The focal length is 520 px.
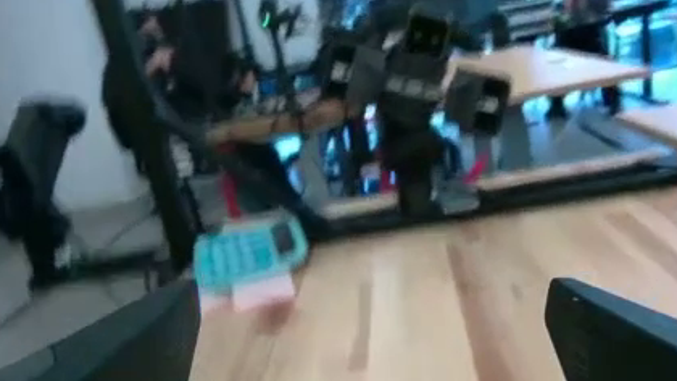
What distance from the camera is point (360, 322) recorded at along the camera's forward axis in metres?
0.56

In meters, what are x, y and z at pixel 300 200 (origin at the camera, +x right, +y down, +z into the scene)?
(-0.059, 0.017, 0.816)

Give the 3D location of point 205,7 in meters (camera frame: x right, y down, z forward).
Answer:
(-0.635, -0.870, 2.532)

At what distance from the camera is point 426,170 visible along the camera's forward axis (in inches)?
29.40

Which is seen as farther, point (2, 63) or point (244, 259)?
point (2, 63)

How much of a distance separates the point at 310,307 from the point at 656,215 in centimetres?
45.1

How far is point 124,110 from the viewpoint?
76.6 centimetres

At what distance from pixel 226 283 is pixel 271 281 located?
0.06 m

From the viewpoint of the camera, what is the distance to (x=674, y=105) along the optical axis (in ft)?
3.63

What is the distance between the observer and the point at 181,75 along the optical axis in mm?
2594

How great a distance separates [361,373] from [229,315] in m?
0.23

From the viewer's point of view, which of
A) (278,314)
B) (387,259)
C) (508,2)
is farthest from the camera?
(508,2)

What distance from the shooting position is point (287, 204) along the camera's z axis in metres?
0.81

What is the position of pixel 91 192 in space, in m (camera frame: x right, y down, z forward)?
(-2.013, 0.023, 4.249)

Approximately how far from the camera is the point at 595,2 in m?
3.80

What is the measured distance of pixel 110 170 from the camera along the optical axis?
4215 mm

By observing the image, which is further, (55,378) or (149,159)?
(149,159)

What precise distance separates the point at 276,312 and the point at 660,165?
59.5 cm

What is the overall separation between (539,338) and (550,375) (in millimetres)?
53

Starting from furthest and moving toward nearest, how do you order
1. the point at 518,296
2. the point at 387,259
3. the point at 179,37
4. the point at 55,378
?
the point at 179,37 > the point at 387,259 > the point at 518,296 > the point at 55,378

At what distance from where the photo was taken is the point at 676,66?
13.104ft

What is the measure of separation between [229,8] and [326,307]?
2239 mm

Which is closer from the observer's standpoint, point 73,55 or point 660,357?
point 660,357
